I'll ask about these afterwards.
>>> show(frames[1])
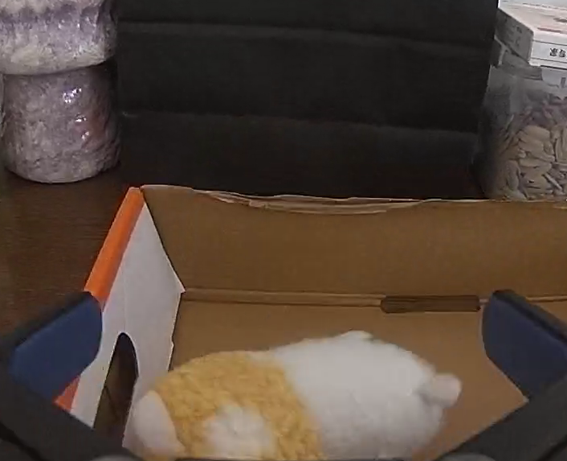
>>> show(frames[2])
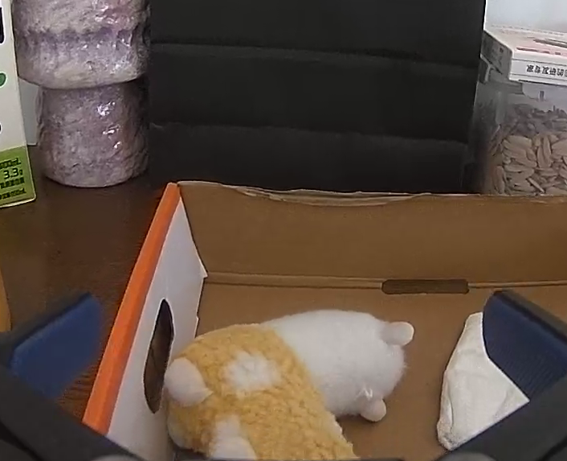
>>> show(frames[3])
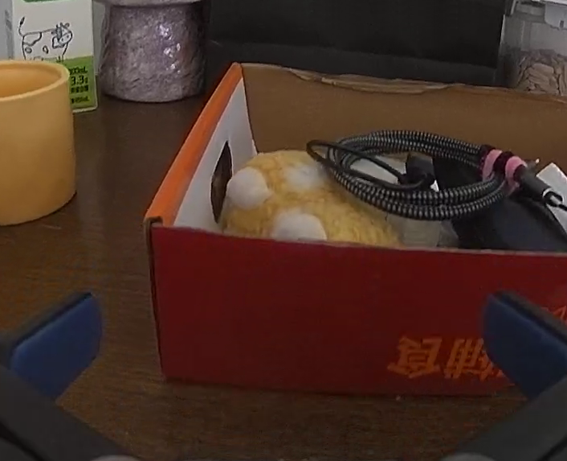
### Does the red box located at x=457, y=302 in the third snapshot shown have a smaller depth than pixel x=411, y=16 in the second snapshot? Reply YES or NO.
YES.

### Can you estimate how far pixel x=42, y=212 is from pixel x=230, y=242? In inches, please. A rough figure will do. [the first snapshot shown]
7 inches.

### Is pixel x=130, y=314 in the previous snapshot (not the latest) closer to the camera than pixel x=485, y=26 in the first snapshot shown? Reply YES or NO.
YES.

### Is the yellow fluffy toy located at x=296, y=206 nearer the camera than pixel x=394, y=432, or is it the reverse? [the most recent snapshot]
Pixel x=394, y=432.

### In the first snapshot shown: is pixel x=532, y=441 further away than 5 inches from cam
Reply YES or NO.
NO.

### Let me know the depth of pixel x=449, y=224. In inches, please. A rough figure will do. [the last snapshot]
10 inches.

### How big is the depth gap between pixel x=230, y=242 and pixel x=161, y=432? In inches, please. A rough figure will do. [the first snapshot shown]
5 inches.

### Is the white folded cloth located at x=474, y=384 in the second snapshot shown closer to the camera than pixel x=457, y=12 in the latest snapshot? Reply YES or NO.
YES.

